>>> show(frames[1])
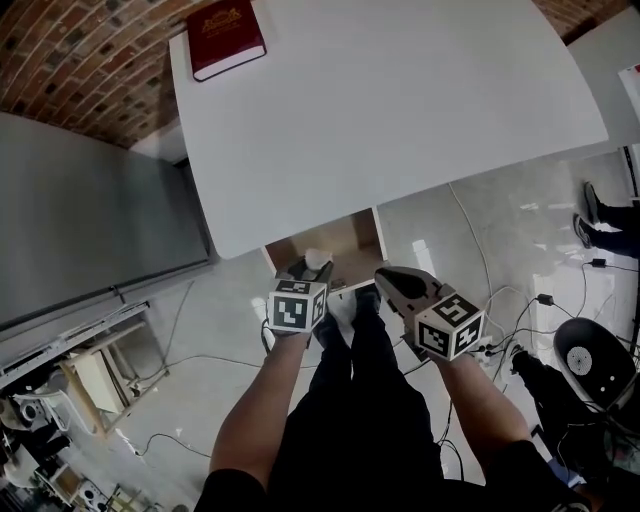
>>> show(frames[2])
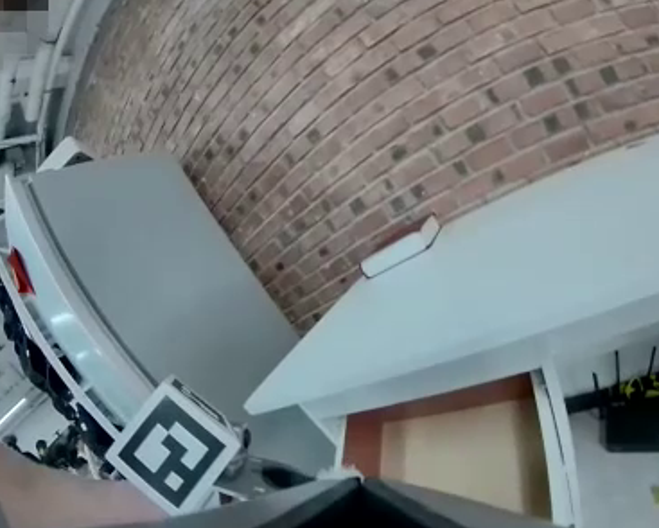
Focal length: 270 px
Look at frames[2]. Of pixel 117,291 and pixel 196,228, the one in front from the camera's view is pixel 117,291.
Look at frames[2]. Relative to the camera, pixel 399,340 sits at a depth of 227 mm.
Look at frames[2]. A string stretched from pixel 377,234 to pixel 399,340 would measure 590 mm.
